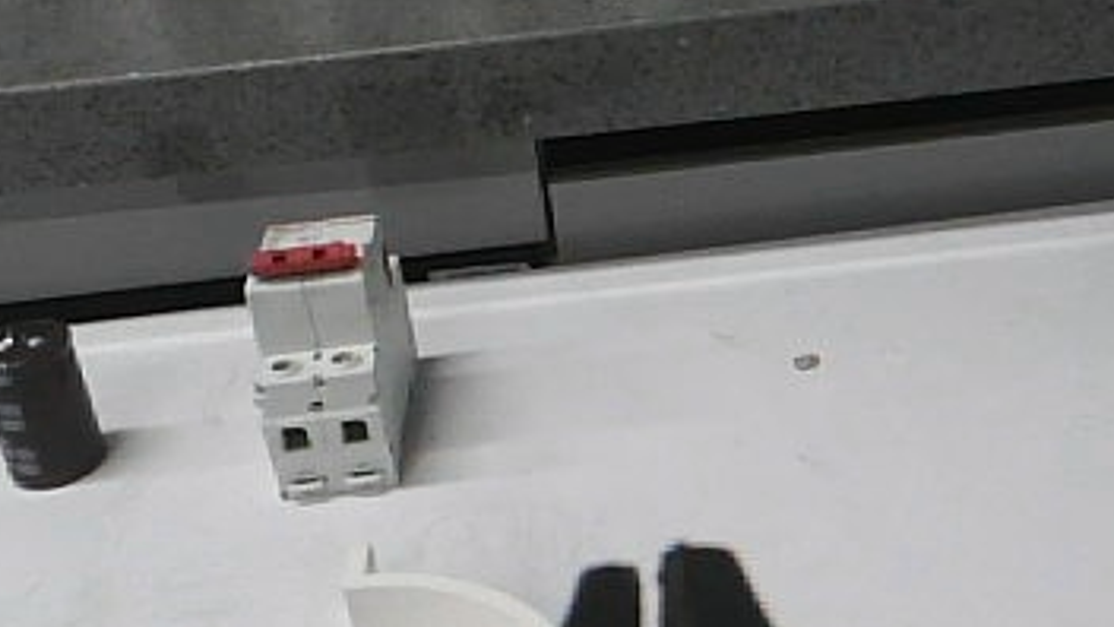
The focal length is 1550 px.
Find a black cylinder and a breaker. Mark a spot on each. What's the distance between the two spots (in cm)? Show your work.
Black cylinder: pixel (36, 410), depth ≈ 48.1 cm
Breaker: pixel (330, 359), depth ≈ 46.1 cm
Offset in the image plane ≈ 9.6 cm
Depth offset = 48.1 − 46.1 = 2.0 cm
Straight-line distance = √(offset in the image plane² + depth offset²) = √(9.6² + 2.0²) = 9.8 cm
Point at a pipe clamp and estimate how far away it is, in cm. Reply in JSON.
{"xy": [444, 622], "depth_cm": 39.7}
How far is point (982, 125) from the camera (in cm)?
58.7
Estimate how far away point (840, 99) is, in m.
0.554
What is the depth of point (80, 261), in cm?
58.5
